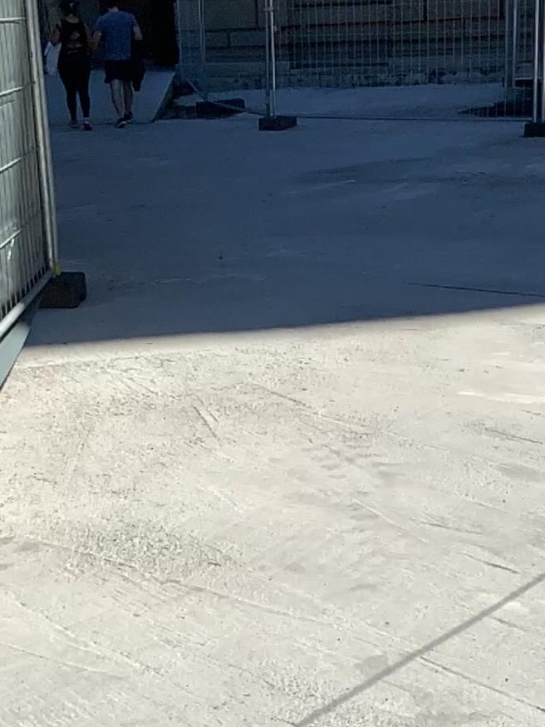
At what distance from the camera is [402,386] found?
4.88 metres

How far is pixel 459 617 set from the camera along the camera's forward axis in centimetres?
307

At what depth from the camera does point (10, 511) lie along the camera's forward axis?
3.77 metres

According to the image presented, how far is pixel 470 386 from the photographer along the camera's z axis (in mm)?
4872

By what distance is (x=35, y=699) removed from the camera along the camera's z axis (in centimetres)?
274

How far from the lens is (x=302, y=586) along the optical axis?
10.7 feet

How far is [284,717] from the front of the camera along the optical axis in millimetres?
2648

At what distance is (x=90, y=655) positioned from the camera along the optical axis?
293 centimetres

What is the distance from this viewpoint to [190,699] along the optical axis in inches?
108
